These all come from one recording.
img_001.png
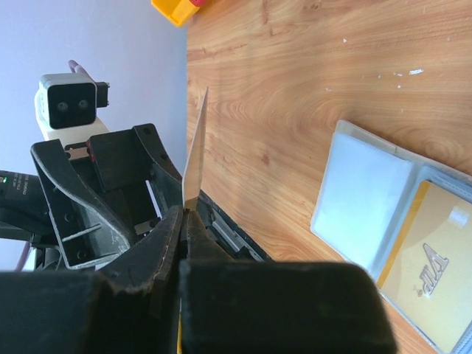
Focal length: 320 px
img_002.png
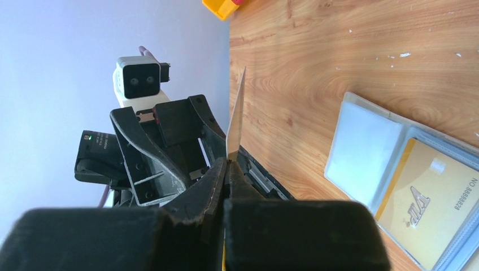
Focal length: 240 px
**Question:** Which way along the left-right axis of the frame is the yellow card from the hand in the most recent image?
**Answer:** right

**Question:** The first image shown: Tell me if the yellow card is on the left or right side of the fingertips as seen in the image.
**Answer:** right

